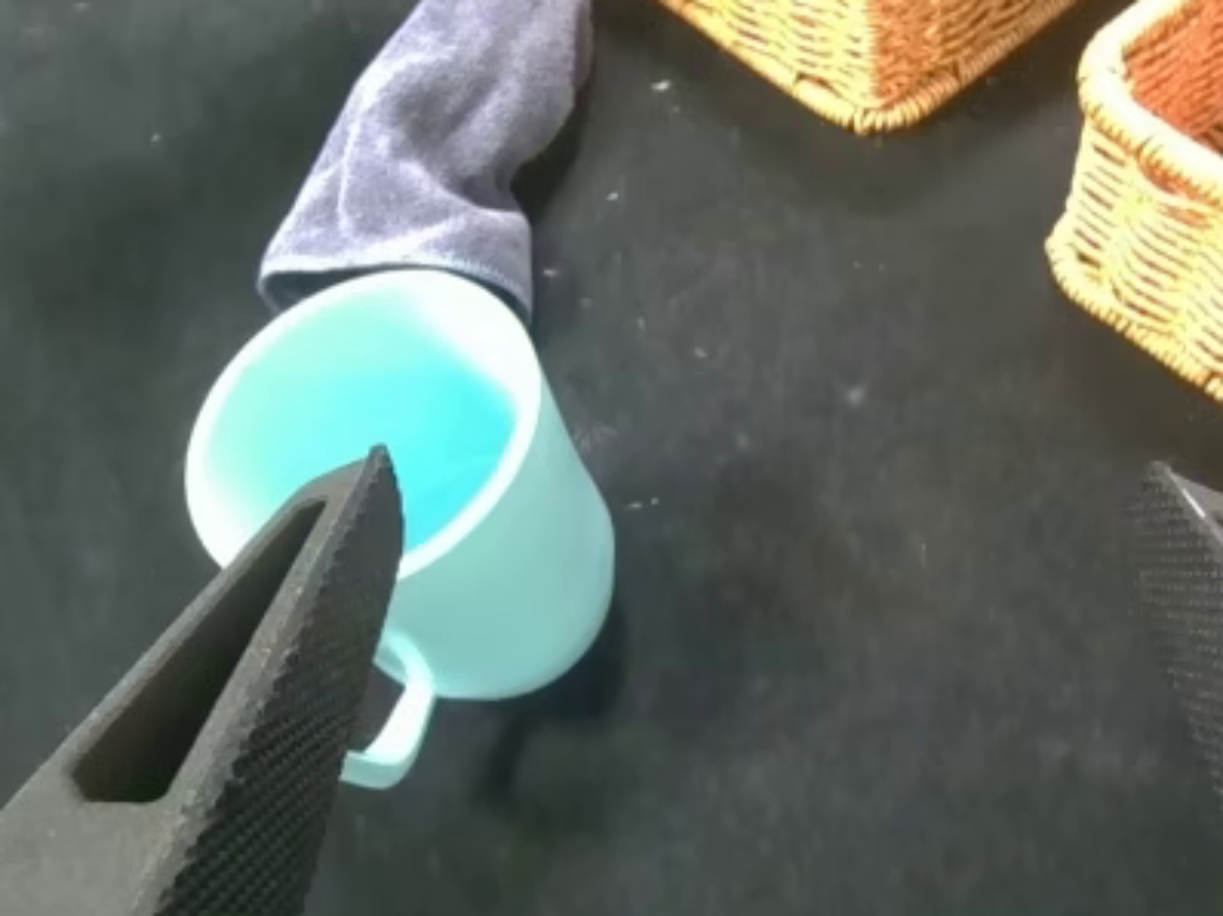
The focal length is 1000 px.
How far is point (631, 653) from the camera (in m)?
0.277
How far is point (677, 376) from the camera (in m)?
0.316
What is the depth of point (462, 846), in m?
0.264
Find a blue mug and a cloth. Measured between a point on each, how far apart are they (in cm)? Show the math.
Blue mug: pixel (434, 487), depth ≈ 27.4 cm
Cloth: pixel (434, 149), depth ≈ 32.9 cm
Difference across the image ≈ 11.6 cm
Depth difference = 32.9 - 27.4 = 5.5 cm
Total distance = √(difference across the image² + depth difference²) = √(11.6² + 5.5²) = 12.8 cm
